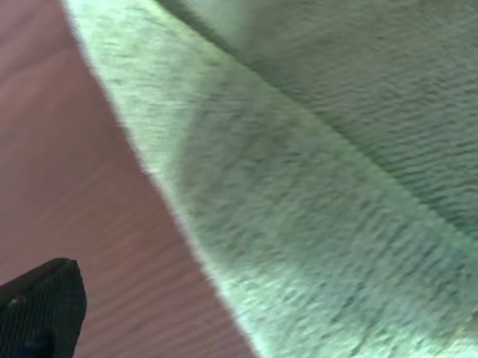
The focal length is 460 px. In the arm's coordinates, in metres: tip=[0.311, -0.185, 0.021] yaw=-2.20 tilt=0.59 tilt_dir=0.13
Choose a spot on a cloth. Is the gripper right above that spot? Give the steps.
Cloth: at (411, 54)
Going straight down, the gripper lands at: (335, 245)
Gap right in the image ≈ 0.019 m
Gap up in the image ≈ 0.052 m
Image right, in the arm's axes = (cos(yaw), sin(yaw)) = (cos(-2.20), sin(-2.20)) = (-0.589, -0.808)
Image up, in the arm's axes = (-sin(yaw), cos(yaw)) = (0.808, -0.589)
Move = gap right · image right + gap up · image up = 0.019 · (-0.589, -0.808) + 0.052 · (0.808, -0.589) = (0.031, -0.046) m
Goal = tip + move = (0.311, -0.185) + (0.031, -0.046) = (0.342, -0.231) m
Distance to move = √(0.031² + (-0.046)²) = 0.055 m
Lined up (within 0.02 m)? 0.055 ≥ 0.02, so no
